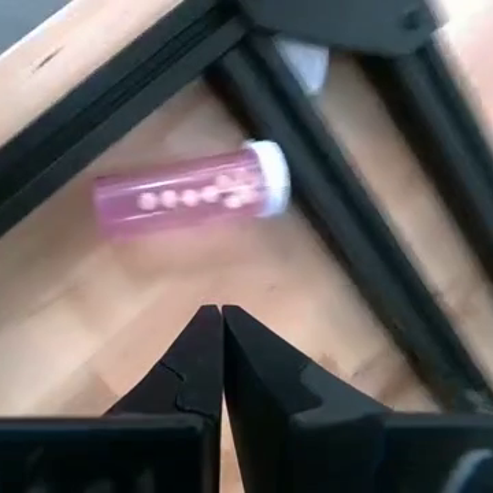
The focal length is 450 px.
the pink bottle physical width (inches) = 0.9
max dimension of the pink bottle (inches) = 2.7
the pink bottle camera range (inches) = 6.1
